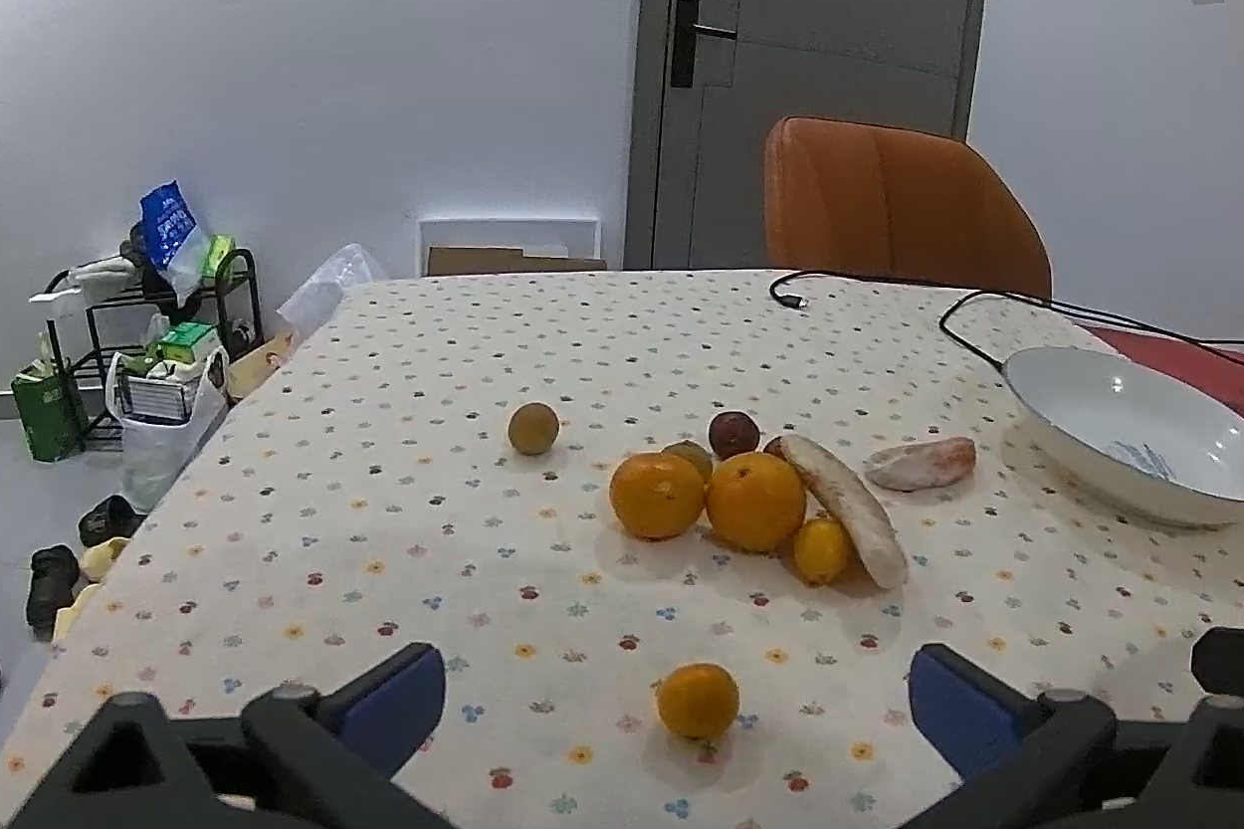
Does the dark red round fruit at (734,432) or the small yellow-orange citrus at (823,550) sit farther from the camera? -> The dark red round fruit
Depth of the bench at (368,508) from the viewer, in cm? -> 32.0 cm
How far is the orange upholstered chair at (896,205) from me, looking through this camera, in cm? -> 87.5 cm
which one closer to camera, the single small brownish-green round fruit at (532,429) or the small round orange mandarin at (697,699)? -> The small round orange mandarin
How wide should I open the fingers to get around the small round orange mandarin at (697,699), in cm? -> 2.6 cm
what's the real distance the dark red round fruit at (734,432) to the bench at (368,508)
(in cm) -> 18.3 cm
